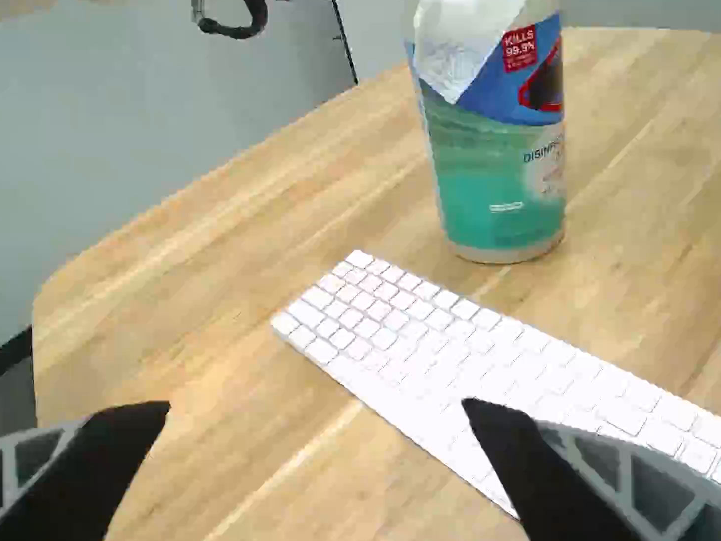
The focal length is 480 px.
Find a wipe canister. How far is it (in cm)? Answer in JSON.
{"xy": [481, 23], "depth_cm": 26.8}
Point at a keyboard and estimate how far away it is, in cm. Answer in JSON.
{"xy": [402, 341], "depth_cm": 35.7}
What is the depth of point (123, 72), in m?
1.707
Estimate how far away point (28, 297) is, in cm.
181.6
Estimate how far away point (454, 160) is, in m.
0.346
